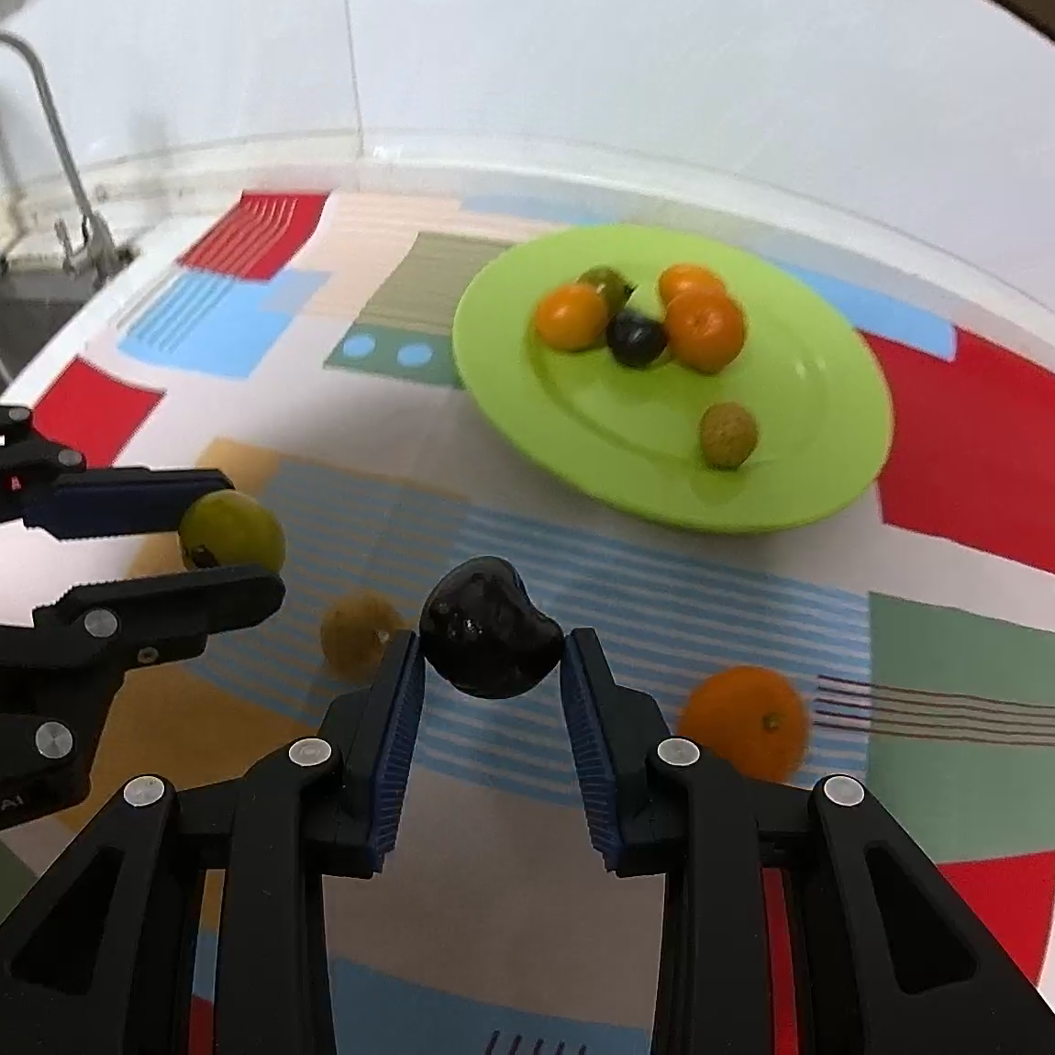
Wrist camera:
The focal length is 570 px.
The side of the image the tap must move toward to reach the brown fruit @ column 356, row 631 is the right.
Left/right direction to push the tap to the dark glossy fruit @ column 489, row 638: right.
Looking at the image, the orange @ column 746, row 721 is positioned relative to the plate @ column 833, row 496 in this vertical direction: down.
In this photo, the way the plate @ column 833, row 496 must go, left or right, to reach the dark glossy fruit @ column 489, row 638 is left.
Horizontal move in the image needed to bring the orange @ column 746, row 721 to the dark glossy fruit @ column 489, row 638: left.
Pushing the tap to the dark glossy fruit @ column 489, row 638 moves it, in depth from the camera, closer
